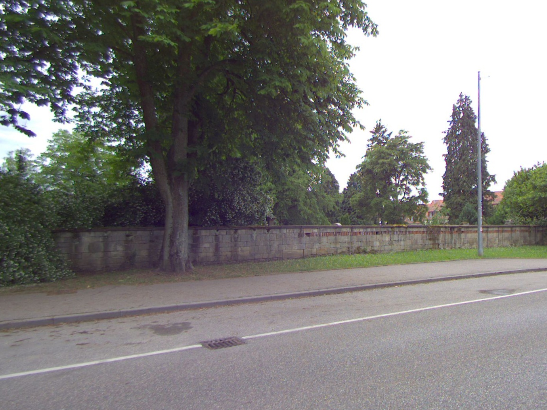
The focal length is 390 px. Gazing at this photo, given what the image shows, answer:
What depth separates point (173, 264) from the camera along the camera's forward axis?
39.3ft

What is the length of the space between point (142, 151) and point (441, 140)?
51238mm

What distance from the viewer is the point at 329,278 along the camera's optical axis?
1053cm

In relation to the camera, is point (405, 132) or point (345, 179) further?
point (345, 179)

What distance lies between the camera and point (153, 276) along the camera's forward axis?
11.0 meters

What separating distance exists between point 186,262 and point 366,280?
18.4 ft

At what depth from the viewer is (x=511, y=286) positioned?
9202mm

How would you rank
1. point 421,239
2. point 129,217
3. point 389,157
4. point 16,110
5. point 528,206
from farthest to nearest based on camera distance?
point 389,157 → point 528,206 → point 421,239 → point 129,217 → point 16,110

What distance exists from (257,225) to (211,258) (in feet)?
6.90

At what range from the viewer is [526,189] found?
24374 mm

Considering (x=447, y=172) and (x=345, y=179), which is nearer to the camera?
(x=447, y=172)

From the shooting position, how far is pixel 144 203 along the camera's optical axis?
1450 centimetres

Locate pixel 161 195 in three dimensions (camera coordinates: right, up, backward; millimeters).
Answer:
(-3357, 269, -12309)

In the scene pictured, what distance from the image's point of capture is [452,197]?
51844mm

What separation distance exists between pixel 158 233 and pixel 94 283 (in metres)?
4.00

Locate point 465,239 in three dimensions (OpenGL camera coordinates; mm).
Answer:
(11030, -1907, -21326)

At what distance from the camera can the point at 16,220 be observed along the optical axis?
1121cm

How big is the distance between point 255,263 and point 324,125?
16.4 feet

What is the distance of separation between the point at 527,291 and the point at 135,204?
12.4 meters

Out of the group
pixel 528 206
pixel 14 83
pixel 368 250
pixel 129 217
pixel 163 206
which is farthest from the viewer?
pixel 528 206

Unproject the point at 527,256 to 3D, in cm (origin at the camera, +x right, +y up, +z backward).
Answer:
(1070, -210, -1536)

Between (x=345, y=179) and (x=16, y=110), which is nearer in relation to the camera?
(x=16, y=110)

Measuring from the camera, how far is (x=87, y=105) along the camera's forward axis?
52.1 feet
